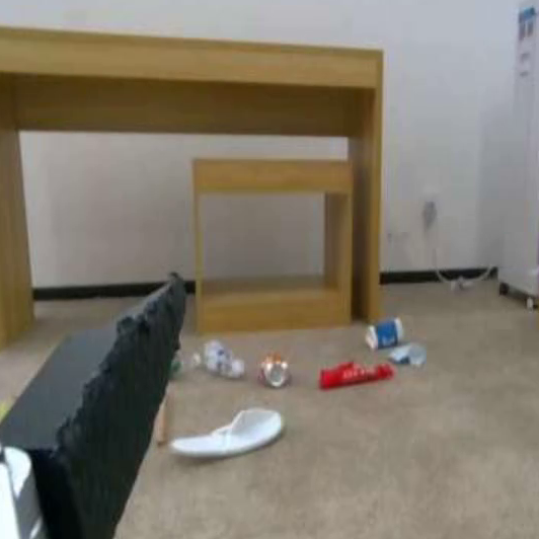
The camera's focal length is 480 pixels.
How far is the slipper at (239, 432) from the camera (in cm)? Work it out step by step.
Actual size ≈ 23.7 cm
Opposite edges: (179, 454), (281, 418)
Size in the image = √((281 - 179)² + (454 - 418)²) = 108 px
Depth = focal length × actual size / size in the image = 480 × 23.7 / 108 = 105.3 cm
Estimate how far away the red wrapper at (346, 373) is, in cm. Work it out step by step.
Actual size ≈ 21.4 cm
Opposite edges: (319, 379), (390, 366)
Size in the image = √((390 - 319)² + (379 - 366)²) = 72 px
Depth = focal length × actual size / size in the image = 480 × 21.4 / 72 = 142.7 cm
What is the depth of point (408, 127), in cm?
244.9
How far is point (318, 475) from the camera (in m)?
0.988
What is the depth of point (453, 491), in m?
0.948
